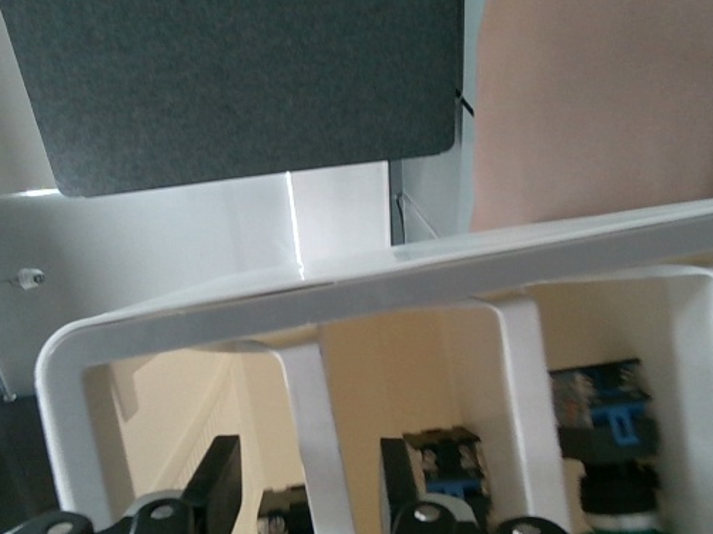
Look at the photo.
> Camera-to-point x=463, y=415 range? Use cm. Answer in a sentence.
From the lens, point x=463, y=415 is about 25.5cm away.
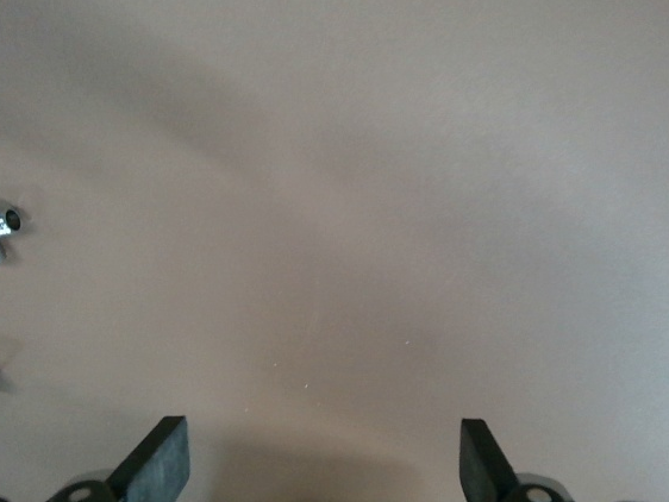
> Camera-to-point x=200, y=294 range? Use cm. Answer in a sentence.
From the lens, point x=200, y=294 is about 35.8cm away.
